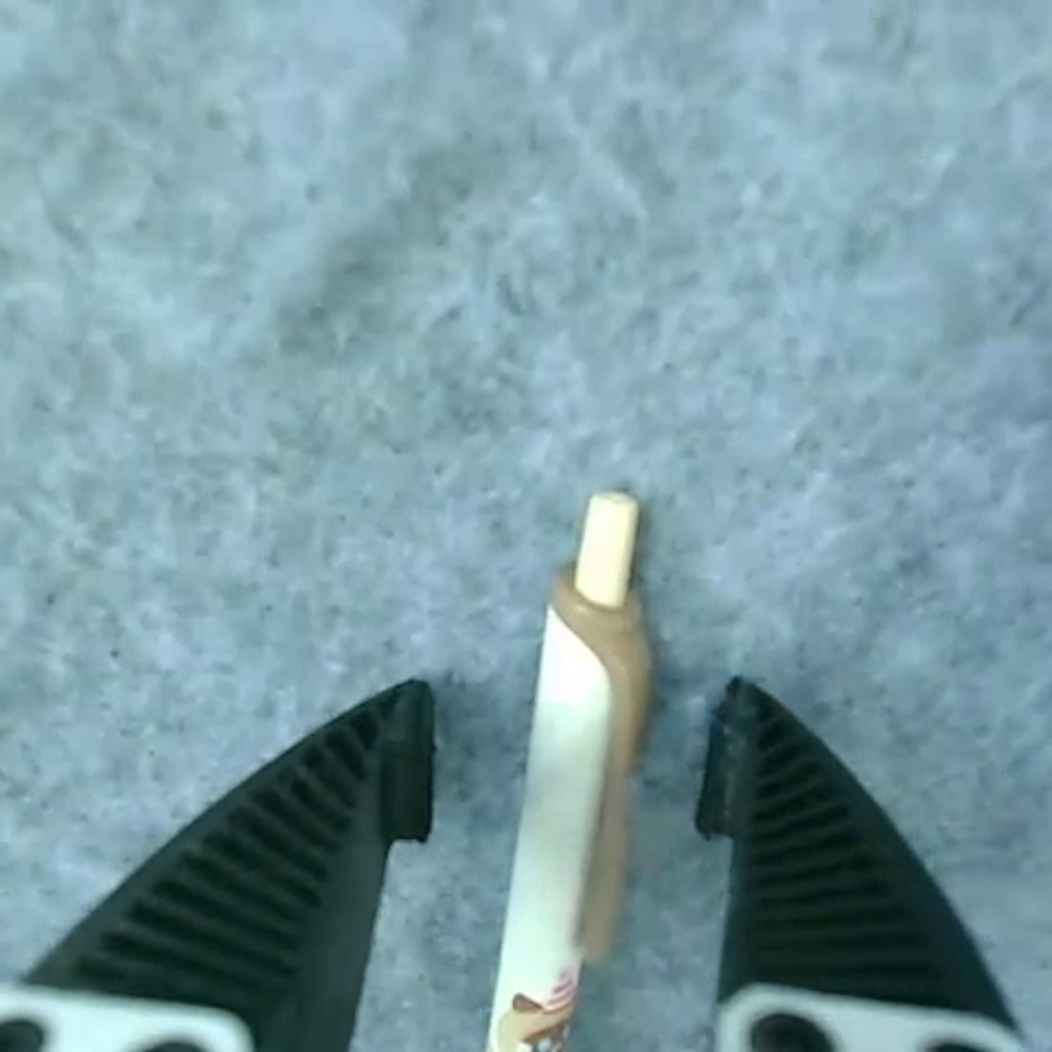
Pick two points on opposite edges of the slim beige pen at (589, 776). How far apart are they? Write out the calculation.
Actual size ≈ 1.3 cm
Opposite edges: (527, 768), (631, 782)
Size in pixels = √((631 - 527)² + (782 - 768)²) = 105 px
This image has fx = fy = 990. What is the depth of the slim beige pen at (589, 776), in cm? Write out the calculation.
Depth = focal length × actual size / size in pixels = 990 × 1.3 / 105 = 12.3 cm
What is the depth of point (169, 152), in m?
0.093
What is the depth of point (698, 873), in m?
0.133
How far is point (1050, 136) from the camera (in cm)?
9.3
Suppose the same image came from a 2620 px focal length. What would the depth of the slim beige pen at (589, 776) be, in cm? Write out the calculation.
Depth = focal length × actual size / size in pixels = 2620 × 1.3 / 105 = 32.4 cm
